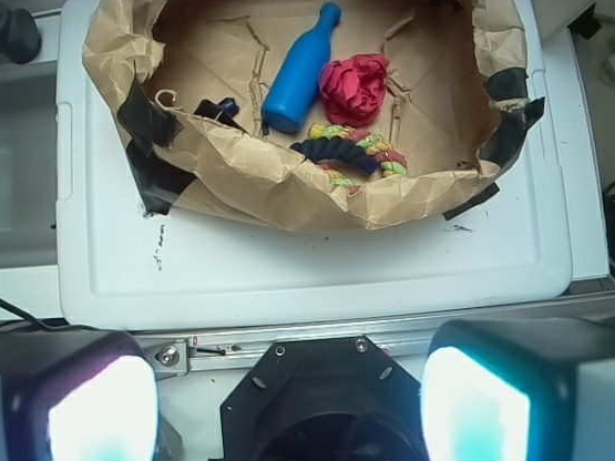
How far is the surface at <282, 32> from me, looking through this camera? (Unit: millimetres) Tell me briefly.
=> Roughly 269 mm from the viewpoint.
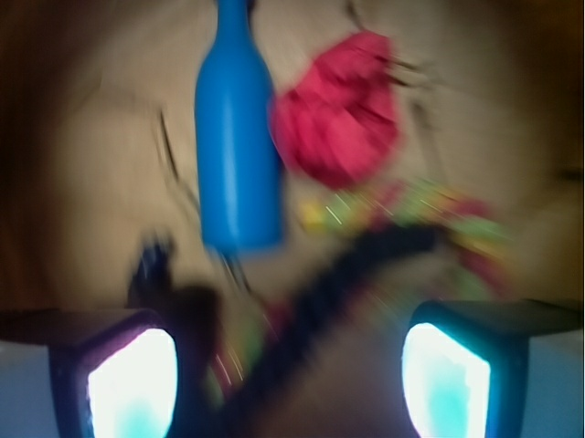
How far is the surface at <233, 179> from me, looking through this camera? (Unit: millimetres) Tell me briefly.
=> Roughly 103 mm from the viewpoint.
